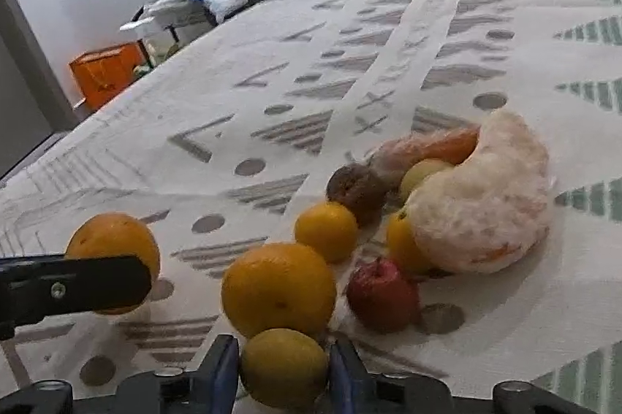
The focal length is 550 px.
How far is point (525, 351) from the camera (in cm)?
15.3
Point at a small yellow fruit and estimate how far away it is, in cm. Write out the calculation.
Location: (281, 363)
Edges: (280, 408), (287, 329)
Apparent size = sqrt((287 - 280)^2 + (408 - 329)^2) = 79 px
Actual size: about 2.0 cm
Depth = focal length * actual size / apparent size = 550 * 2.0 / 79 = 13.9 cm
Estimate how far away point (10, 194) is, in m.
0.381
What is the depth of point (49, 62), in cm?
256.3
